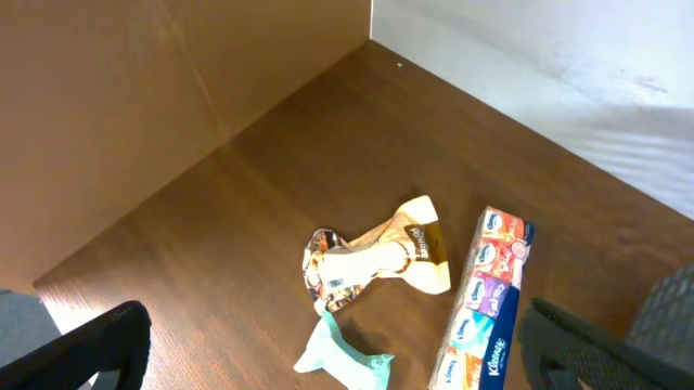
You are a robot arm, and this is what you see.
Q1. From the camera's view, can you rule out the teal packet at (360, 369) being to the left of the colourful tissue pack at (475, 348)?
A1. no

Q2. From the camera's view, can you rule out the teal packet at (360, 369) being to the right of the colourful tissue pack?
A2. yes

